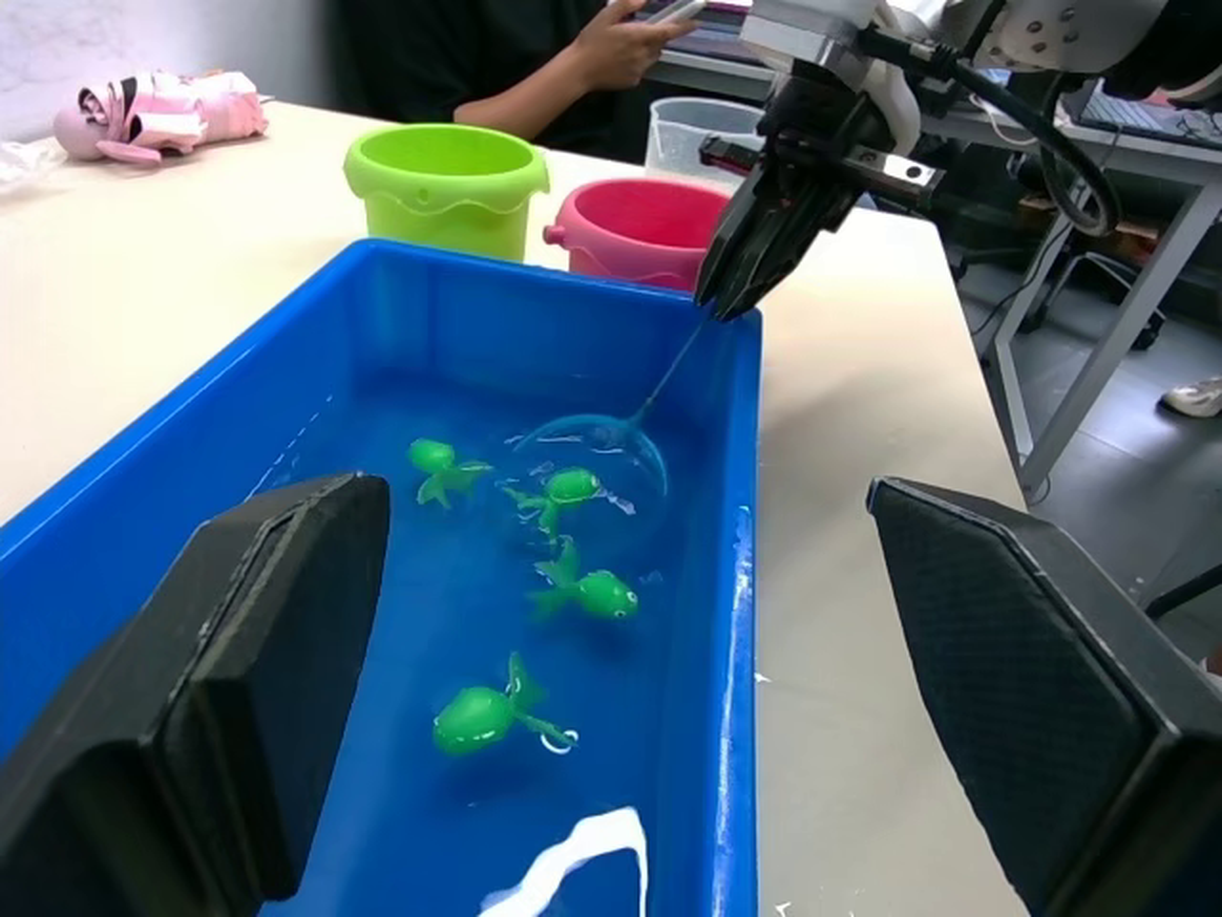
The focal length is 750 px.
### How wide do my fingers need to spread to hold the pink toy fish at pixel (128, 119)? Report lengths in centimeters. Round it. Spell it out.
Six centimetres

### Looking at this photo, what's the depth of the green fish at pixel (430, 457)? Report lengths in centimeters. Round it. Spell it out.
Thirty-one centimetres

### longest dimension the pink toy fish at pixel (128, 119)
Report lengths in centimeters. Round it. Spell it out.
Sixteen centimetres

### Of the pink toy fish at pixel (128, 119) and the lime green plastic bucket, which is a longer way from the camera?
The pink toy fish

